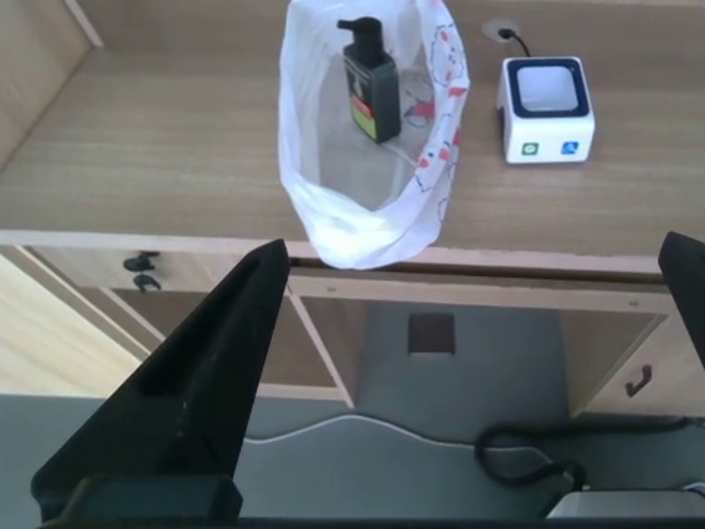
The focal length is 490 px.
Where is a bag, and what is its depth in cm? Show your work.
Pixel: (366, 188)
Opposite edges: (279, 134), (458, 134)
Span in pixels = 458 - 279 = 179 px
Actual span ≈ 17.6 cm
Depth = focal length · actual span / span in pixels = 490 · 17.6 / 179 = 48.2 cm
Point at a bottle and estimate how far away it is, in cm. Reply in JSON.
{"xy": [370, 65], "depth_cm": 50.1}
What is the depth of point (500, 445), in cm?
107.5
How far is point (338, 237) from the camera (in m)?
0.438
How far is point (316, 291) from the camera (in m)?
0.624
